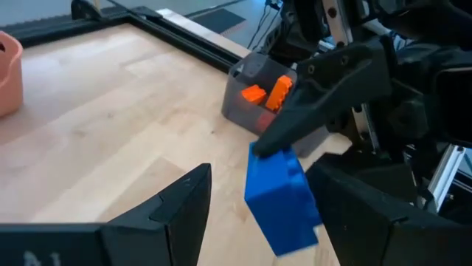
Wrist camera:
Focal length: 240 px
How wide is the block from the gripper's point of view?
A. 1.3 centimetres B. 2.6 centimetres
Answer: B
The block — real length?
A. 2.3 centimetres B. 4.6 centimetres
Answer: B
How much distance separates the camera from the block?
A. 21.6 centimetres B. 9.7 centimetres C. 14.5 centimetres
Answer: B
